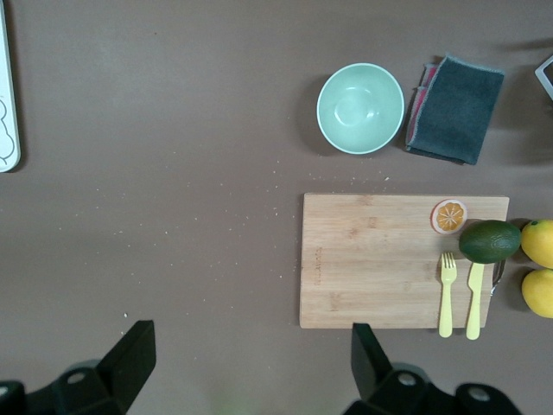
From the viewpoint of this photo, the surface at column 321, row 220 is 0.532 m away.
The camera sees the surface at column 81, row 198 at a depth of 0.534 m.
From the surface at column 248, row 288 to the surface at column 522, row 245 it is 0.458 m.
From the lens, the surface at column 29, row 375 is about 0.614 m away.
The camera's distance to the surface at column 522, row 245 comes out to 0.541 m.
